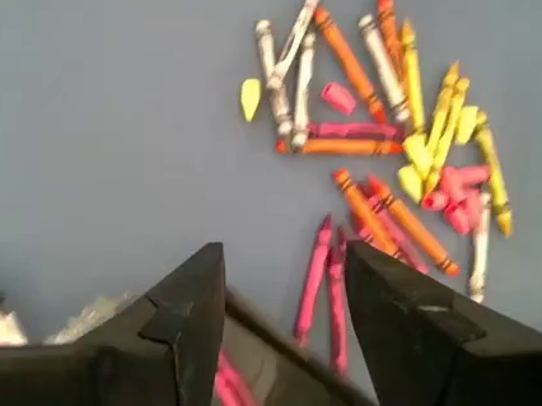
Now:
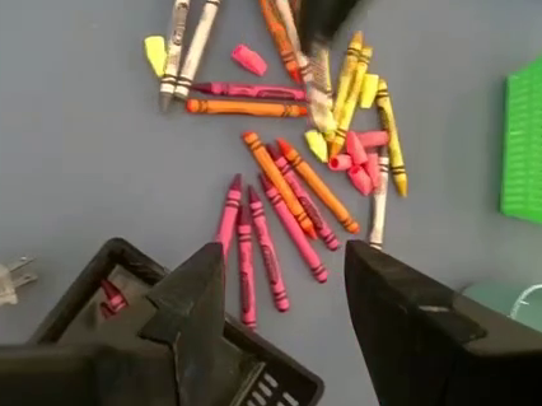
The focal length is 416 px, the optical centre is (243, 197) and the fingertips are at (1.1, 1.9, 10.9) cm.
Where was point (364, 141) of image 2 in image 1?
[461, 178]
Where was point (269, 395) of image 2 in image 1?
out of view
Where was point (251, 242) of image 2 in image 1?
[340, 283]
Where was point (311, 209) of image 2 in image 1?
[404, 249]
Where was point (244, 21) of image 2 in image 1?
[334, 60]
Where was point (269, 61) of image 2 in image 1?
[358, 99]
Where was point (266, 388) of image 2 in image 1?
out of view
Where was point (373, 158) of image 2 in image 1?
[472, 196]
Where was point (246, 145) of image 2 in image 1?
[336, 184]
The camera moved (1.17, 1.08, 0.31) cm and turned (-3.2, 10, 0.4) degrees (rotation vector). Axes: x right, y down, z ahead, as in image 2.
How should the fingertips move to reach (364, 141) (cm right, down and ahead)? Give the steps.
Same point in image 1: (461, 178)
Lens distortion: small
With the camera's turn undone = (461, 178) rotated by (3.2, -10, -0.4) degrees = (376, 156)
Shift in y = 156 - 141 = 15 px
Pixels from centre = 156 - 197 = -41 px
Depth = (focal length * move down - pixels from centre * move ahead) / shift = (416 * 1.08 - (-41) * 0.31) / 15 = (449.28 - (-12.71)) / 15 = 461.99 / 15 = 30.8 cm
Right of the camera = (x - centre x) * depth / focal length = (364 - 243) * 30.8 / 416 = 9.0 cm
Down from the camera = (y - centre y) * depth / focal length = (141 - 197) * 30.8 / 416 = -4.1 cm
From the fingertips = (right, down, depth) - fingertips = (9.0, -4.1, 30.8) - (1.1, 1.9, 10.9) = (7.9, -6.0, 19.9) cm
Between the fingers? no
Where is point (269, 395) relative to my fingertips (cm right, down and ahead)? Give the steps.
Same point in image 1: out of view, so can't triangulate
Depth ≈ 26.6 cm
Right of the camera = (x - centre x) * depth / focal length = (269 - 243) * 26.6 / 416 = 1.7 cm
Down from the camera = (y - centre y) * depth / focal length = (395 - 197) * 26.6 / 416 = 12.7 cm
From the fingertips = (right, down, depth) - fingertips = (1.7, 12.7, 26.6) - (1.1, 1.9, 10.9) = (0.6, 10.8, 15.7) cm
Between the fingers? no
